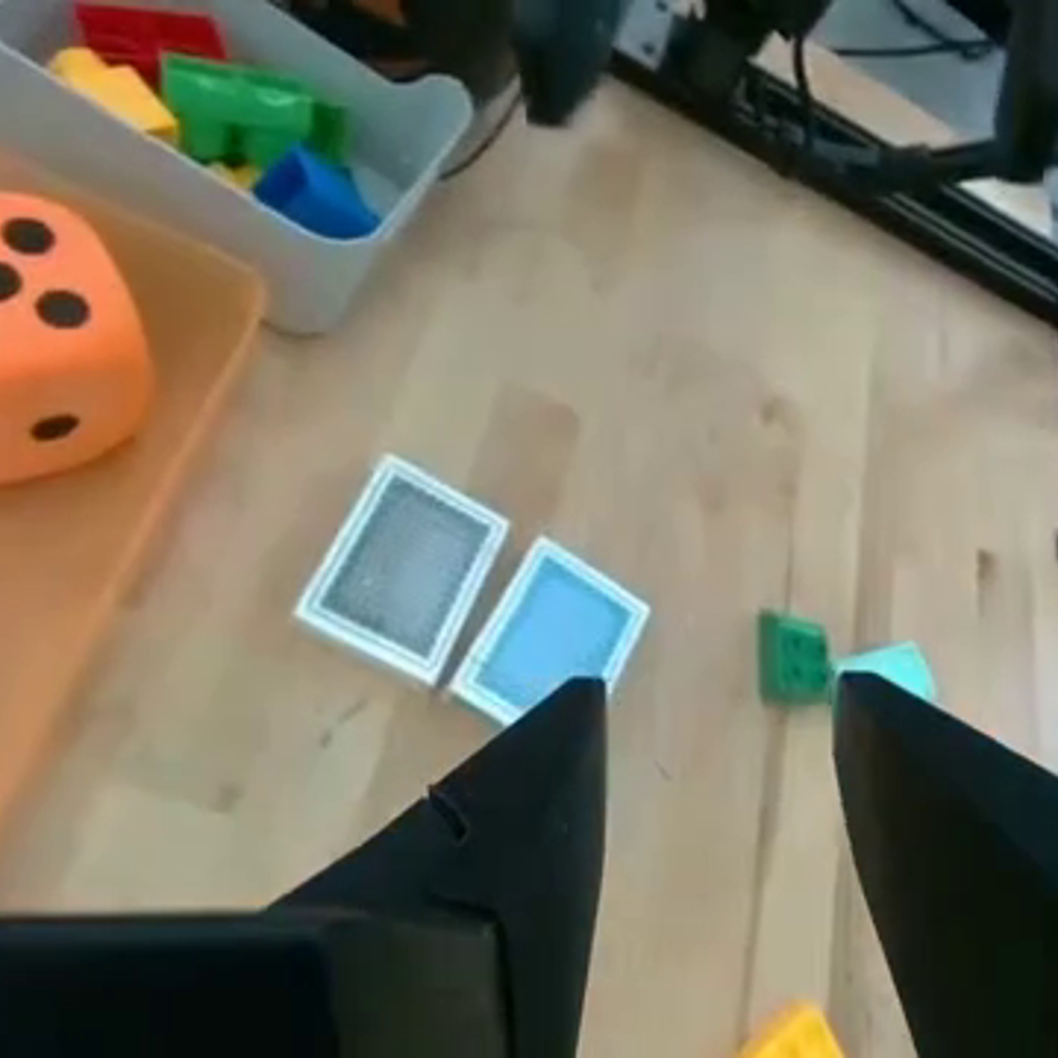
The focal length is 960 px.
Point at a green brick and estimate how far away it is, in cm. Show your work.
Location: (792, 642)
Edge pixels: (794, 618), (794, 703)
Size in the image = 703 - 618 = 85 px
Physical size ≈ 4.4 cm
Distance from the camera = focal length × physical size / size in the image = 960 × 4.4 / 85 = 49.7 cm
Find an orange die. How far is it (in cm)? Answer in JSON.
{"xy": [4, 327], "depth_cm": 31.9}
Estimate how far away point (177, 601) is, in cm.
38.8
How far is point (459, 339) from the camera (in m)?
0.505
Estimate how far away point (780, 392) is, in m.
0.597
